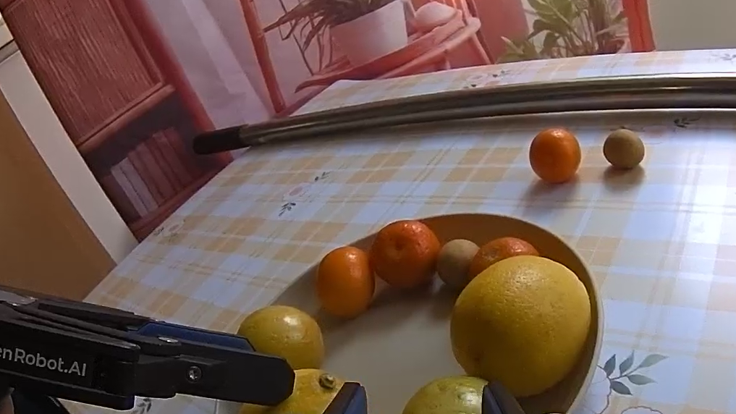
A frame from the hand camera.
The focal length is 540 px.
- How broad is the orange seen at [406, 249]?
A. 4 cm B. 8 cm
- A. 4 cm
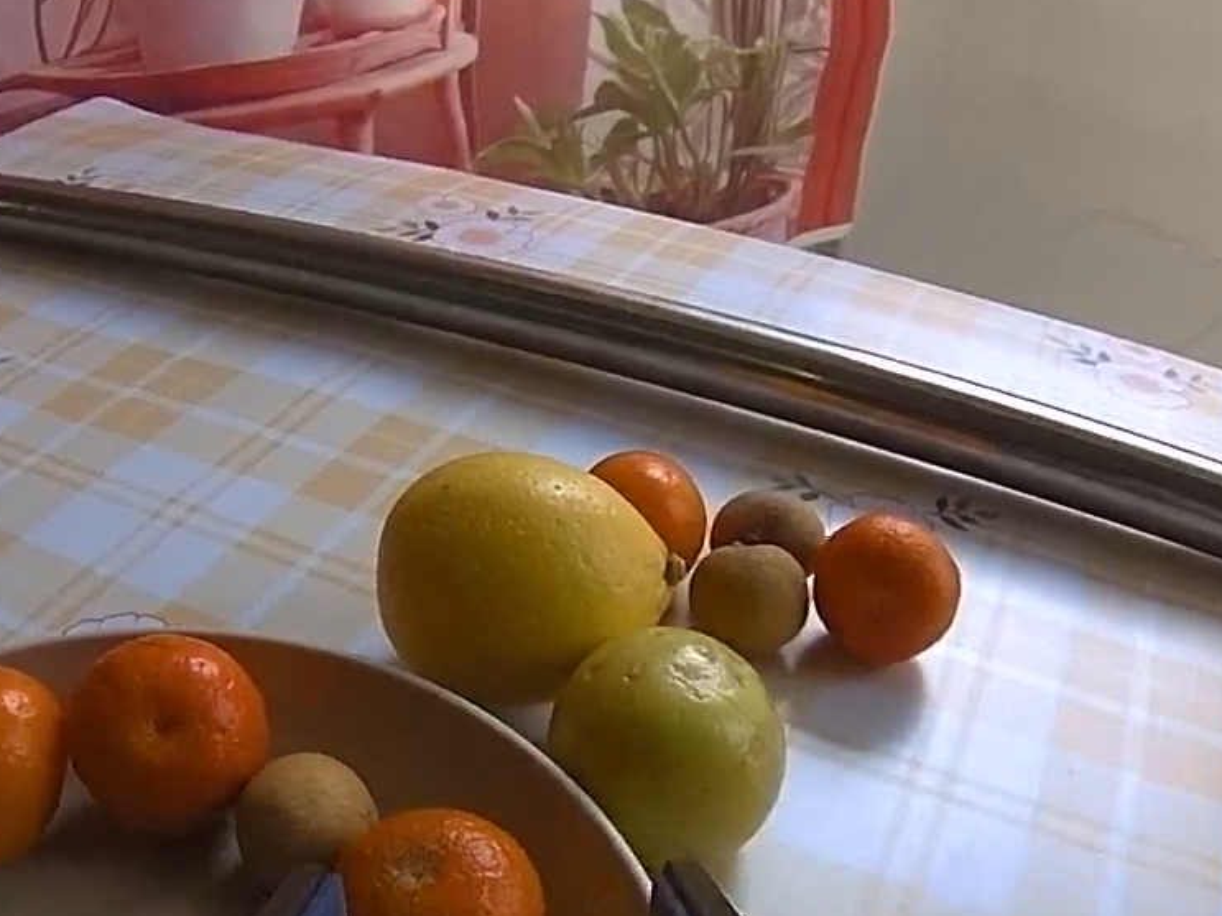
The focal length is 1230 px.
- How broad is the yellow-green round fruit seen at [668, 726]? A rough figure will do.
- 4 cm
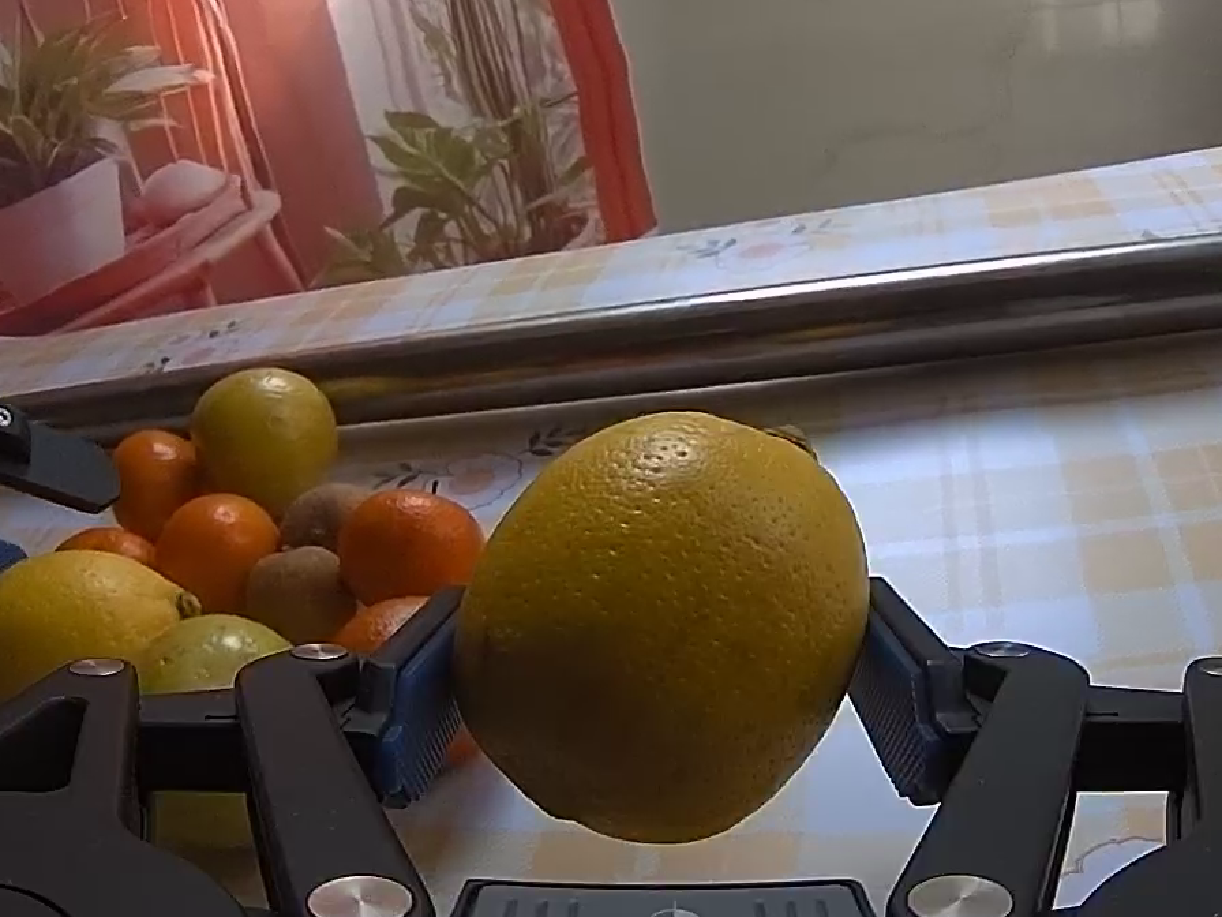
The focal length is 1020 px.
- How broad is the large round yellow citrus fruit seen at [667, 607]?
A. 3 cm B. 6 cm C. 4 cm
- C. 4 cm
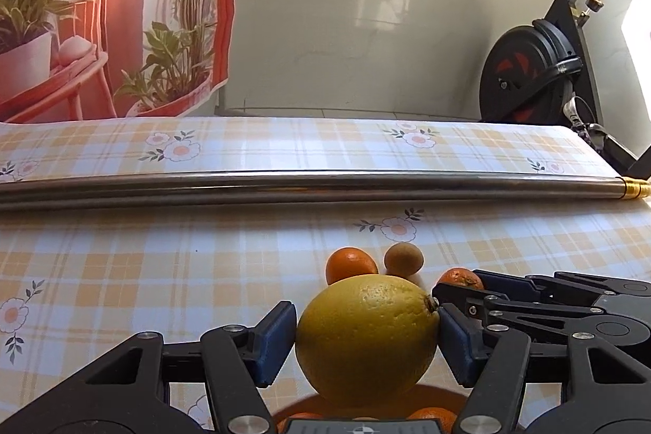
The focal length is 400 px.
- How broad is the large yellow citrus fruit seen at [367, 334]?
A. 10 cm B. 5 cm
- B. 5 cm
